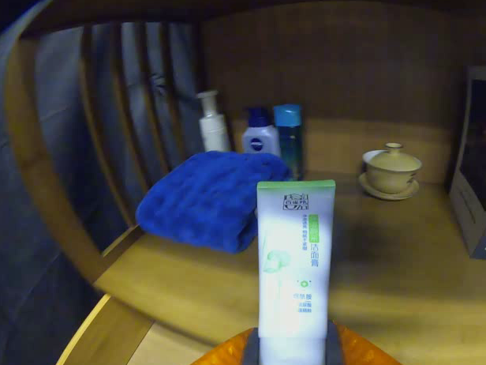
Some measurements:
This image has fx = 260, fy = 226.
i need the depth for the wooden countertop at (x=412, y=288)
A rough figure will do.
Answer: 18 cm
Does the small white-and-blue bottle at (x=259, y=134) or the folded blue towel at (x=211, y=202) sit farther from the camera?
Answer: the small white-and-blue bottle
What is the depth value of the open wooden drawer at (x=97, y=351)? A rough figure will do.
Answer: 21 cm
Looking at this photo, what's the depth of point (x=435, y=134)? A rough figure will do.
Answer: 32 cm
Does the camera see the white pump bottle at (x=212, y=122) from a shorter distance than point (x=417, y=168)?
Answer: no
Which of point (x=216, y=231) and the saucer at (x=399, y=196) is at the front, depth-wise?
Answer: point (x=216, y=231)
